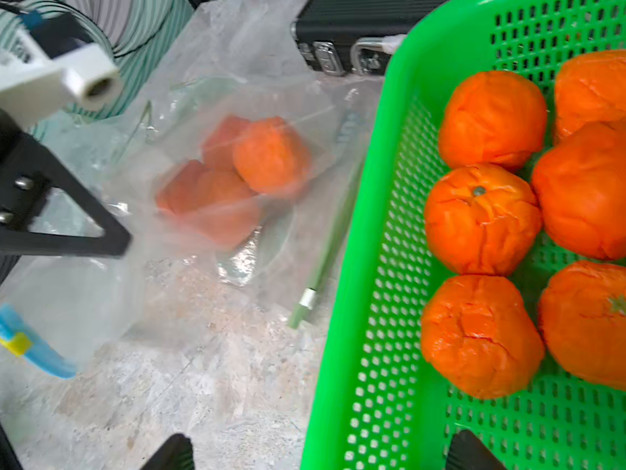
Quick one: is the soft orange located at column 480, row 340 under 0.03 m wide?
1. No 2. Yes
1.

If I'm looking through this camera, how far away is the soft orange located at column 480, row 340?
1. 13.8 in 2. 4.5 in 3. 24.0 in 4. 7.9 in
4.

